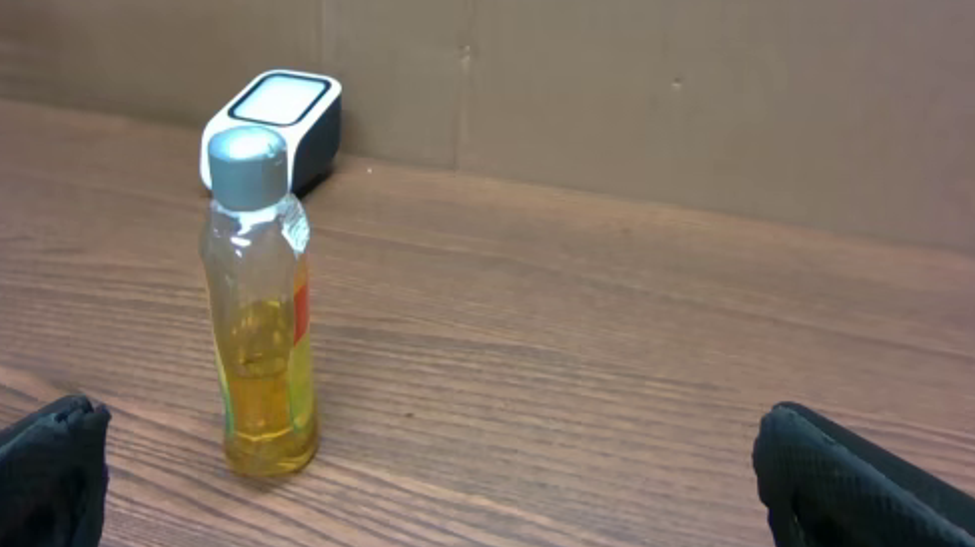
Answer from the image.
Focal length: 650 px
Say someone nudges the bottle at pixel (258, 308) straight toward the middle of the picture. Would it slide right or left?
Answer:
right
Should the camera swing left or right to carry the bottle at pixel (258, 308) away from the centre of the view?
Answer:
right
